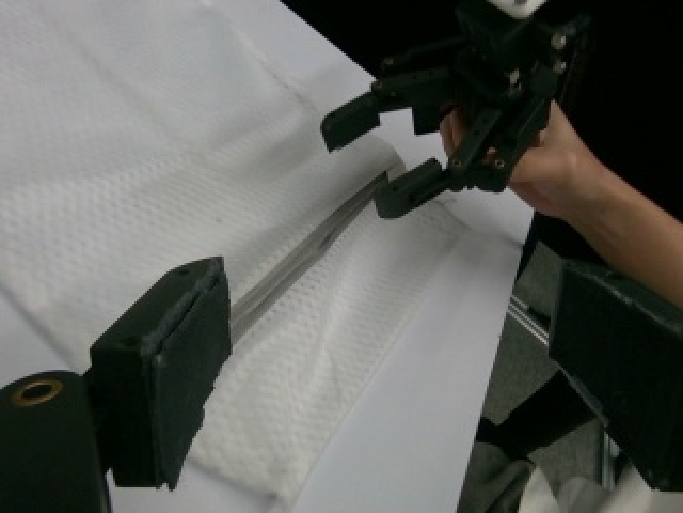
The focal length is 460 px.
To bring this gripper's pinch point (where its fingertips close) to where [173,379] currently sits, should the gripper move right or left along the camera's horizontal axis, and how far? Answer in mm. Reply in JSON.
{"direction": "left", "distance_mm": 38}

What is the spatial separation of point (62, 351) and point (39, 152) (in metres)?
0.120

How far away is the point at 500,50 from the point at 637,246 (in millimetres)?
204

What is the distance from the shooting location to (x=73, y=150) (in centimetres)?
27.3

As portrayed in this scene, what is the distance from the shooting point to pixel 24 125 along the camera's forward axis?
267mm

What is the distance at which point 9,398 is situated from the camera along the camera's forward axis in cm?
6.4

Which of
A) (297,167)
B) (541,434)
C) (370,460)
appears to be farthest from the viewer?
(541,434)

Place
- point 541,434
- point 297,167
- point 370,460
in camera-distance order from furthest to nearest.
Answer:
point 541,434
point 297,167
point 370,460

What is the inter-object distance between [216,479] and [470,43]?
0.890 ft

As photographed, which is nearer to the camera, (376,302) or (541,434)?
(376,302)

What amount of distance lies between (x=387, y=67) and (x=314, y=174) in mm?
97

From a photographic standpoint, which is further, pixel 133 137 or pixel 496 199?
pixel 496 199

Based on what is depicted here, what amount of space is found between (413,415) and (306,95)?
11.04 inches

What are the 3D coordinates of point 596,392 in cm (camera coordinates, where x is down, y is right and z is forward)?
(2.5, 4.8, 8.5)

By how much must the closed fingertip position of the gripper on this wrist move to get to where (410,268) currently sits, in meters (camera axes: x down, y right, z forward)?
(0.001, 0.041, 0.241)

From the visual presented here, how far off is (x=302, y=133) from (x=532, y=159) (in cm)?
17.9

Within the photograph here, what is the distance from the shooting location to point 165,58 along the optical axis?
0.351m

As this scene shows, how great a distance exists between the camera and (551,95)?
0.257m

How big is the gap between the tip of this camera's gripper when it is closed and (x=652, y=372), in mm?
57

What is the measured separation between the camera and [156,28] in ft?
1.199

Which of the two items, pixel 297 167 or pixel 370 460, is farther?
pixel 297 167

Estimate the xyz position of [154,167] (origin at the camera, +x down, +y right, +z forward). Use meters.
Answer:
(-0.056, -0.117, 0.293)

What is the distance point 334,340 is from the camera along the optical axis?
11.29 inches

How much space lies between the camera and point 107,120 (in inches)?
11.70

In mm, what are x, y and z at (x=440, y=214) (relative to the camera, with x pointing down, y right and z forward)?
(-37, 87, 405)

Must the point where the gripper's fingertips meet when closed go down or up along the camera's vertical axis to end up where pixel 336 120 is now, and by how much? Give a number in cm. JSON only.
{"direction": "up", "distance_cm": 9.2}

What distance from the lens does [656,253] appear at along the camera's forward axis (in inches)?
13.60
